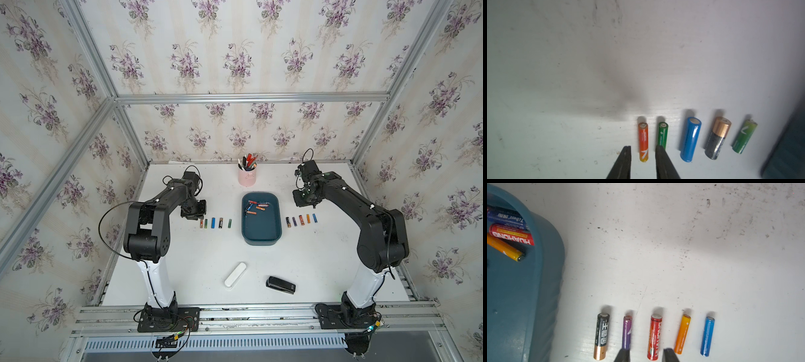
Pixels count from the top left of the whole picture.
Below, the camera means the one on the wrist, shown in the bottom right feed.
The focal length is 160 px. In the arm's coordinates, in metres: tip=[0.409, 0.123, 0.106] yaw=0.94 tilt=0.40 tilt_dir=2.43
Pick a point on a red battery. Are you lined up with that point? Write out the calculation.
Red battery: at (654, 337)
Where the gripper would land: (640, 306)
Offset right in the picture ~ 0.017 m
Offset up in the picture ~ -0.030 m
Picture right, in the arm's axes = (cos(yaw), sin(yaw)) = (cos(0.94), sin(0.94)) = (0.590, 0.808)
Picture up, in the arm's axes = (-sin(yaw), cos(yaw)) = (-0.808, 0.590)
Move = offset right * picture right + offset up * picture up = 0.017 * (0.590, 0.808) + (-0.030) * (-0.808, 0.590) = (0.034, -0.004) m
New position = tip + move = (0.409, 0.123) + (0.034, -0.004) = (0.443, 0.119) m
Distance to move = sqrt(0.034**2 + (-0.004)**2) = 0.034 m
Lined up (within 0.02 m)? 0.034 >= 0.02, so no
